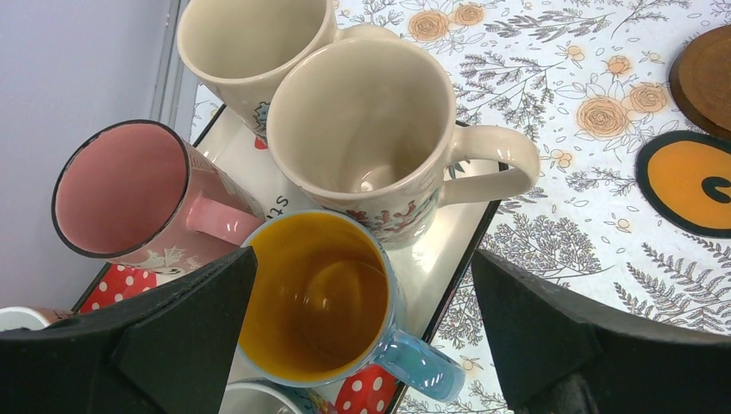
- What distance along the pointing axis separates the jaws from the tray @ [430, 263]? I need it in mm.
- 70 millimeters
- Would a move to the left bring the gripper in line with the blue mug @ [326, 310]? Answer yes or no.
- yes
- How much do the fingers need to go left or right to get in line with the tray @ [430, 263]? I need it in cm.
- right by 5.0 centimeters
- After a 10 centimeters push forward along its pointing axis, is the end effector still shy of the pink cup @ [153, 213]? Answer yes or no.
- no
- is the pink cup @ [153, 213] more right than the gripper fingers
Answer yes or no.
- no
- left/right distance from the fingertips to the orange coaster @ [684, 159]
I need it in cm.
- right by 24.6 centimeters
